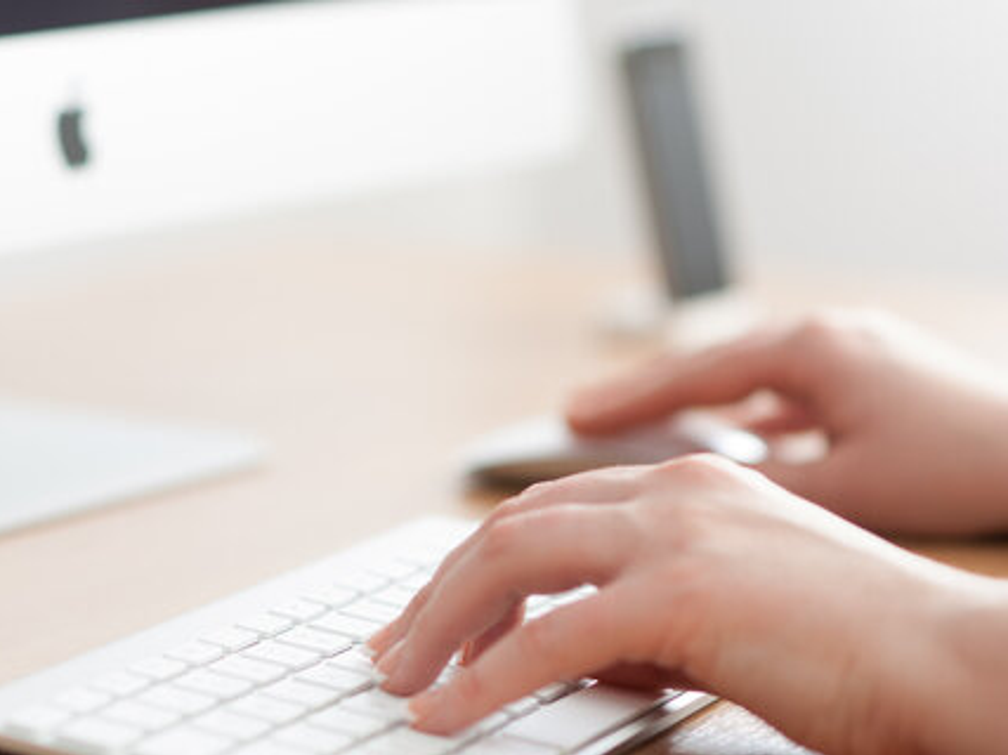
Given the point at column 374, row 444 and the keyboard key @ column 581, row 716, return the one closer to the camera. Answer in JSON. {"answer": "keyboard key @ column 581, row 716"}
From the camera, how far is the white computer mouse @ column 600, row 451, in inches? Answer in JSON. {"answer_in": 36.4}
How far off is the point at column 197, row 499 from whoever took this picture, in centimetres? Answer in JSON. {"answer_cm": 93.4}
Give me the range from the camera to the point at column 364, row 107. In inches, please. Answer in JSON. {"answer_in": 41.1}
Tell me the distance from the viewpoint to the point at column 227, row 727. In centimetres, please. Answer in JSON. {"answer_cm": 67.4}
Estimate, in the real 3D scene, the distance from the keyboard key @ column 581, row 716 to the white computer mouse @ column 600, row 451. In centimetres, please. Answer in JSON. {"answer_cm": 23.7}
